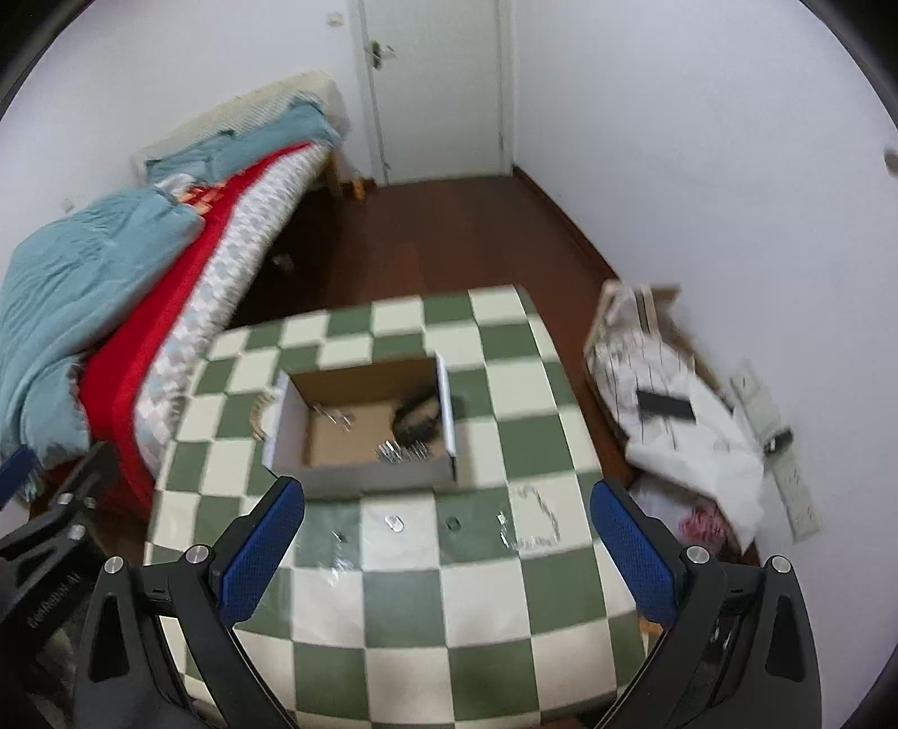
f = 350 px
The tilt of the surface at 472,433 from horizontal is 0 degrees.
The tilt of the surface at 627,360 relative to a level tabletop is 10 degrees.
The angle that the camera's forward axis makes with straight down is 41 degrees.
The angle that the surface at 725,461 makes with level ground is 18 degrees.
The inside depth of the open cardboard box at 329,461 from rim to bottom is 70 mm.
